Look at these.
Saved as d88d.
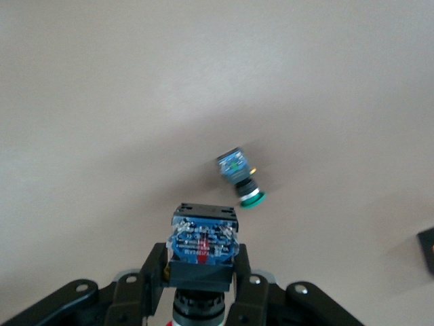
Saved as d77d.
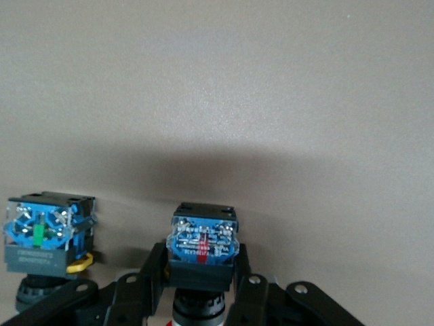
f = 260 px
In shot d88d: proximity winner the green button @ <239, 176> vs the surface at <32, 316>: surface at <32, 316>
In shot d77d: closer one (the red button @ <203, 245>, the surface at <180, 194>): red button @ <203, 245>
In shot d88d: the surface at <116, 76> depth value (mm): 339
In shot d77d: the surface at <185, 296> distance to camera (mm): 136
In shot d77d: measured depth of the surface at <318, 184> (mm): 162
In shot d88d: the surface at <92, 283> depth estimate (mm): 111
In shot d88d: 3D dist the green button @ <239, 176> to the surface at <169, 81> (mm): 154
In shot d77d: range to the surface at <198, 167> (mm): 161
